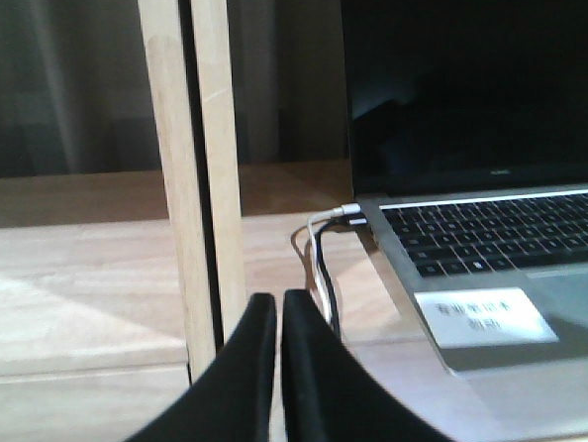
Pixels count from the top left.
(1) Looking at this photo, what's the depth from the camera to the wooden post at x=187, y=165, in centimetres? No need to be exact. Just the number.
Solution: 28
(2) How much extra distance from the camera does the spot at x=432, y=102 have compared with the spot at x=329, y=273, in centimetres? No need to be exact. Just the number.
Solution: 9
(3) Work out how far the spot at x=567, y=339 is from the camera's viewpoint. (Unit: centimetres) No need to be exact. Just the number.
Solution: 33
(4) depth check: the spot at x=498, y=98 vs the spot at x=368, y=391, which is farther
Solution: spot at x=498, y=98
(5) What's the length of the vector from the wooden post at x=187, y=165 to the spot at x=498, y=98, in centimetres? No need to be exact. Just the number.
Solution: 37
